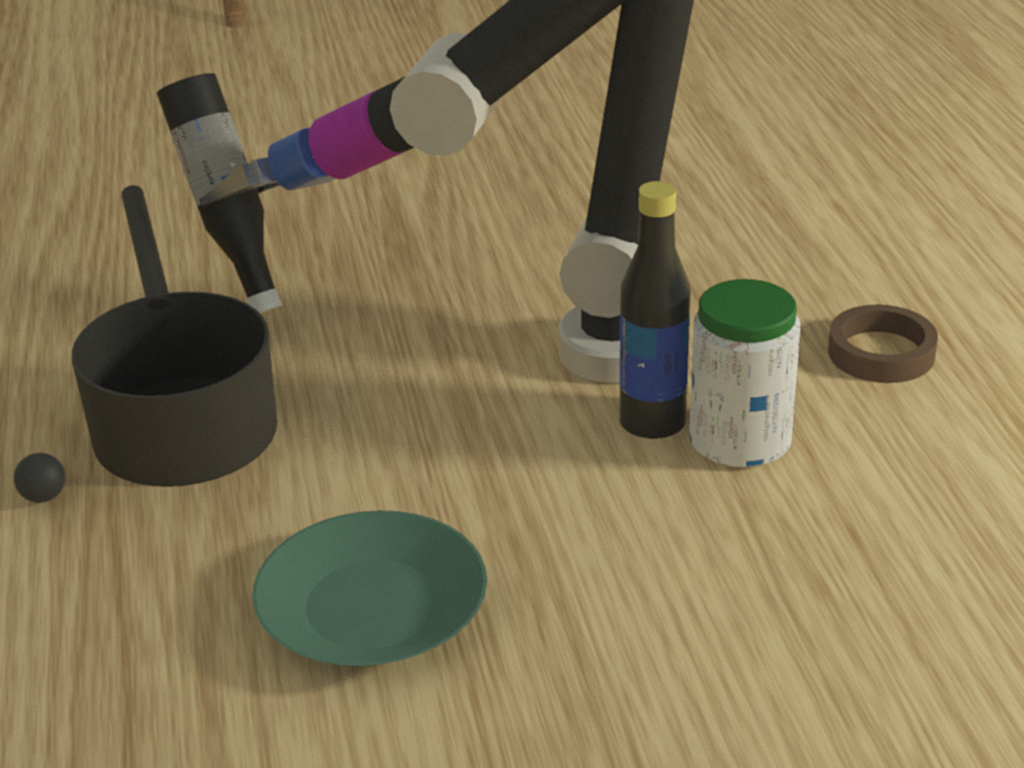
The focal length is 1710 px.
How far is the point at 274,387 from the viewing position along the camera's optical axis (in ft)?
5.223

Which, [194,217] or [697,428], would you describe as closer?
[697,428]

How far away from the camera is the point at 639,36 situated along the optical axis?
1400mm

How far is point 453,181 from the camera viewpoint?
1.921 meters

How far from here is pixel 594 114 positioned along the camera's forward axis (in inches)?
80.83

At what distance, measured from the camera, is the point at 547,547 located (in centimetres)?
139.0

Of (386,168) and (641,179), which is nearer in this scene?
(641,179)

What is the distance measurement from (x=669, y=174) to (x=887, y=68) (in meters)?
0.398

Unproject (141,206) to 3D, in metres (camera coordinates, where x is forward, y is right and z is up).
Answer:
(1.644, -0.356, 0.171)

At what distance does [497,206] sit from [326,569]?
0.623 metres

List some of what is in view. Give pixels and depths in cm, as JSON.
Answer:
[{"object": "ball", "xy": [39, 477], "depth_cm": 143.1}]

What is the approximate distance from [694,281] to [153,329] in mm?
540

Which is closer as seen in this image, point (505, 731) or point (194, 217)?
point (505, 731)

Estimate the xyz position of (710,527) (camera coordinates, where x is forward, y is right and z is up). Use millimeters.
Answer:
(1405, 163, -118)

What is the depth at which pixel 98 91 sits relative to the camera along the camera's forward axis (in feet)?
7.052

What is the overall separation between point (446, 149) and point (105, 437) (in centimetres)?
38.2

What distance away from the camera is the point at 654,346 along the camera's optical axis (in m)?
1.453

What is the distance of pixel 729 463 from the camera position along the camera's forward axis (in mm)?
1462
